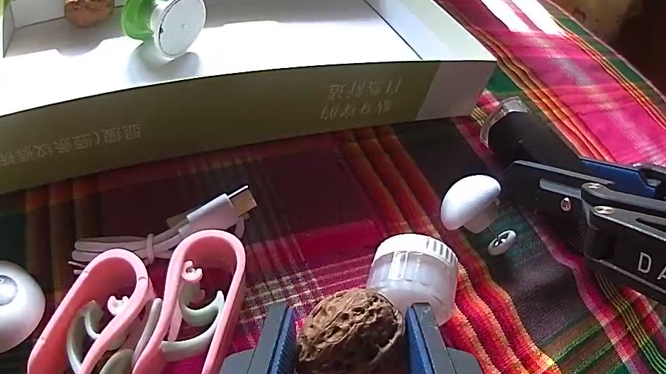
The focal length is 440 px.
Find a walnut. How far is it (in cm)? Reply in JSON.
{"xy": [351, 342], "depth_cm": 10.5}
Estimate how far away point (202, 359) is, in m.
0.116
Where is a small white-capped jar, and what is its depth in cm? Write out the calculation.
Pixel: (414, 268)
Edges: (373, 260), (456, 287)
Span in the image = √((456 − 373)² + (287 − 260)²) = 87 px
Real span ≈ 2.6 cm
Distance from the camera = focal length × real span ÷ span in the image = 440 × 2.6 ÷ 87 = 13.1 cm
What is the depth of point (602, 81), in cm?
31.0
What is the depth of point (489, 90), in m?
0.244
